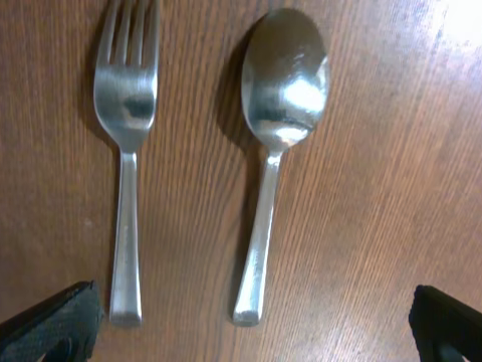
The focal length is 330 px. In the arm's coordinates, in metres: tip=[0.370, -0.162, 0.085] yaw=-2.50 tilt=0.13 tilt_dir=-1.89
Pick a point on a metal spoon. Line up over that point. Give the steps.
Metal spoon: pixel (286, 69)
Going straight down, the gripper lands at: (235, 185)
Gap right in the image ≈ 0.023 m
Gap up in the image ≈ 0.060 m
Image right, in the arm's axes = (cos(yaw), sin(yaw)) = (cos(-2.50), sin(-2.50)) = (-0.801, -0.598)
Image up, in the arm's axes = (-sin(yaw), cos(yaw)) = (0.598, -0.801)
Move = gap right × image right + gap up × image up = 0.023 × (-0.801, -0.598) + 0.060 × (0.598, -0.801) = (0.017, -0.062) m
Target = tip + move = (0.370, -0.162) + (0.017, -0.062) = (0.387, -0.224) m
Length of the move = √(0.017² + (-0.062)²) = 0.064 m
Lined up before the move (within 0.02 m)? 0.064 ≥ 0.02, so no
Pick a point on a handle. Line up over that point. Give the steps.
Handle: pixel (126, 315)
Going straight down, the gripper lands at: (235, 185)
Gap right in the image ≈ -0.070 m
Gap up in the image ≈ -0.084 m
Image right, in the arm's axes = (cos(yaw), sin(yaw)) = (cos(-2.50), sin(-2.50)) = (-0.801, -0.598)
Image up, in the arm's axes = (-sin(yaw), cos(yaw)) = (0.598, -0.801)
Move = gap right × image right + gap up × image up = -0.070 × (-0.801, -0.598) + (-0.084) × (0.598, -0.801) = (0.006, 0.109) m
Target = tip + move = (0.370, -0.162) + (0.006, 0.109) = (0.376, -0.053) m
Length of the move = √(0.006² + 0.109²) = 0.109 m
Lined up before the move (within 0.02 m)? 0.109 ≥ 0.02, so no
